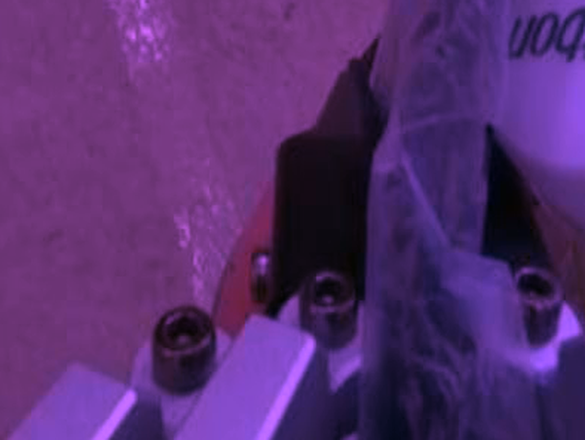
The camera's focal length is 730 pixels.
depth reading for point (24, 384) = 410 millimetres
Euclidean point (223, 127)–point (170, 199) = 56 millimetres
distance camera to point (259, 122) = 506 millimetres
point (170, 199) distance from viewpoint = 469 millimetres
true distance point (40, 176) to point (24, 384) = 95 millimetres
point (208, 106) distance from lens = 497 millimetres
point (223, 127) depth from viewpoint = 496 millimetres
